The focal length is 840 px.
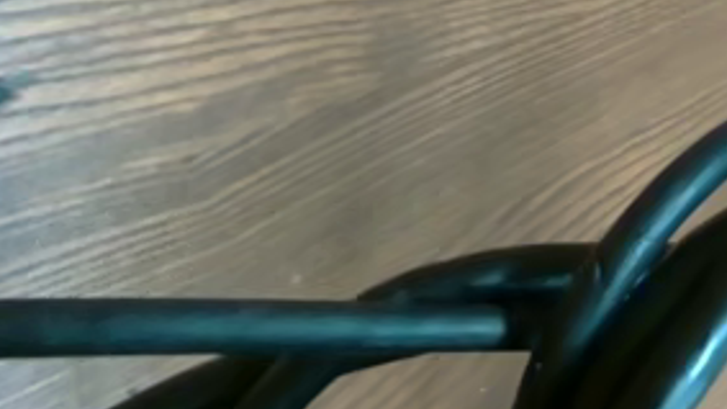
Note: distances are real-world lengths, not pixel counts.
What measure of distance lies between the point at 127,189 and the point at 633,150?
35.3 centimetres

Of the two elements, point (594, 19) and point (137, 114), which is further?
point (594, 19)

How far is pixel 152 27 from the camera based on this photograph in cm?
35.4

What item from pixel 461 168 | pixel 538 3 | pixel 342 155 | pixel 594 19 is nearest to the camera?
pixel 342 155

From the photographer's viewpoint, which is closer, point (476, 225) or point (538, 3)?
point (476, 225)

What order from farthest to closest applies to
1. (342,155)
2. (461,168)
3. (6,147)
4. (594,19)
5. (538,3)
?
(594,19) → (538,3) → (461,168) → (342,155) → (6,147)

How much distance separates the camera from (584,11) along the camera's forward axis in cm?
53.3

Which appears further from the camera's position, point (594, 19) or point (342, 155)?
point (594, 19)

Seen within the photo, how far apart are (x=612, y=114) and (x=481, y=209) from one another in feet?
0.476

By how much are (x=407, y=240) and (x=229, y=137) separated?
109mm

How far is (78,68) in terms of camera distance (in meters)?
0.336

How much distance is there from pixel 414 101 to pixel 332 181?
6.8 centimetres

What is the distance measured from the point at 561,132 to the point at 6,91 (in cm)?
31.4

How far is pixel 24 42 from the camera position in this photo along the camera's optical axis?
1.068 ft

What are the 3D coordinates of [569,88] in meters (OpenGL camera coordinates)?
(0.131, 0.074, -0.519)

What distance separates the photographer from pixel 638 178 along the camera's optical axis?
1.863 feet

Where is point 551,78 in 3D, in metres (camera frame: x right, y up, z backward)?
(0.117, 0.078, -0.508)

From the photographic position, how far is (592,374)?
0.246 feet

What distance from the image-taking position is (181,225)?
361 mm

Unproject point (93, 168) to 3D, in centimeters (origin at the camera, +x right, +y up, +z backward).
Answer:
(-9.9, 1.4, -33.9)

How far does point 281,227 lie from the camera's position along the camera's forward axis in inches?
15.33

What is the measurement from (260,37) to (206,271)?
0.344 ft

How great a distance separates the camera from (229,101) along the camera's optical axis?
14.76 inches
